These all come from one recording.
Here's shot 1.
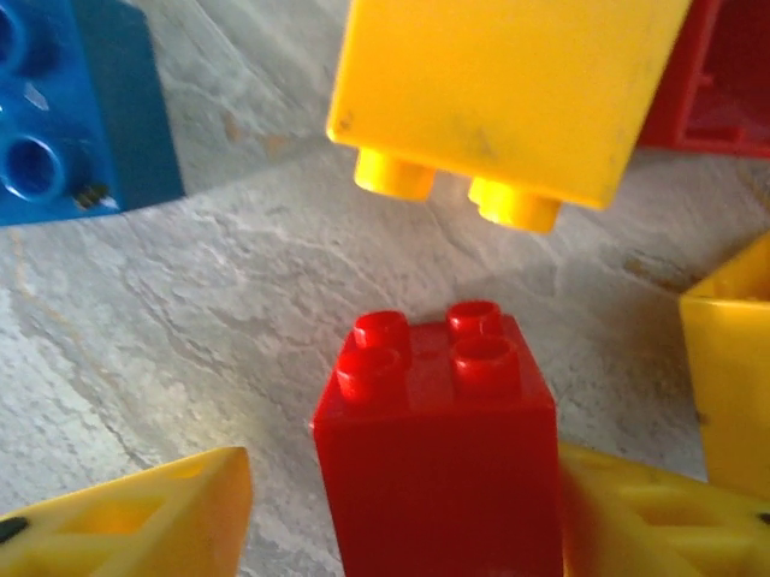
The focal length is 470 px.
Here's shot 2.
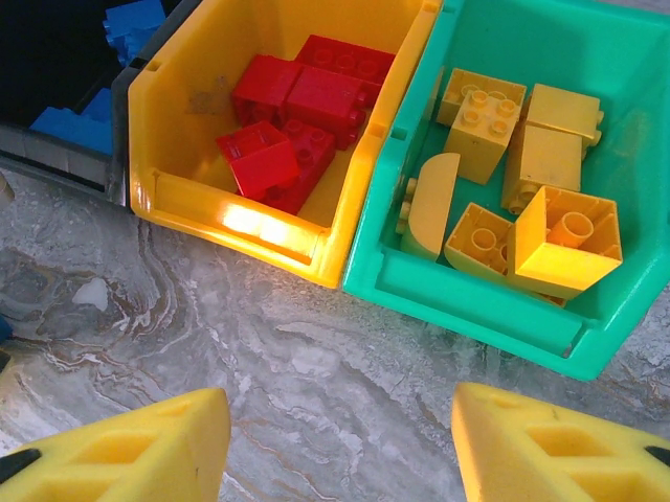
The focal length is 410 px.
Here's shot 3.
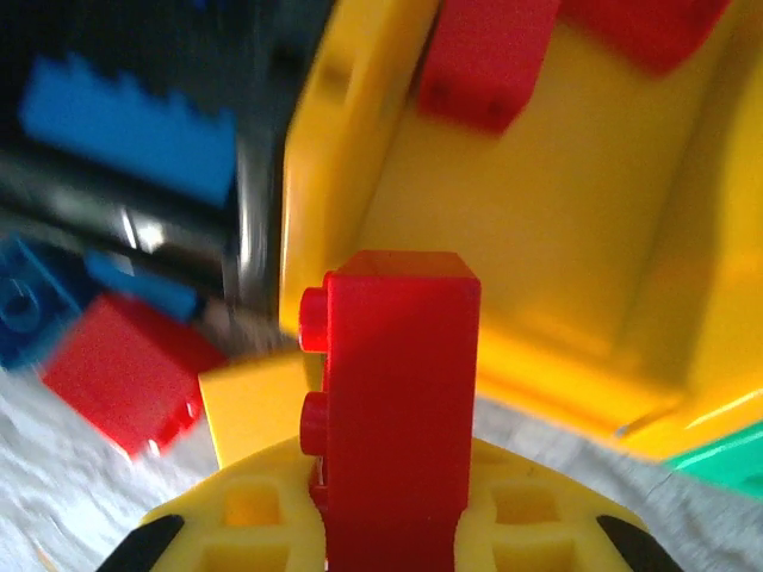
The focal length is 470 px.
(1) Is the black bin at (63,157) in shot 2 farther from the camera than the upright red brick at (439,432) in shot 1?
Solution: yes
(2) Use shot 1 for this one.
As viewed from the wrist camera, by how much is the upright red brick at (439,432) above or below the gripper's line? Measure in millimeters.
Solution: up 29
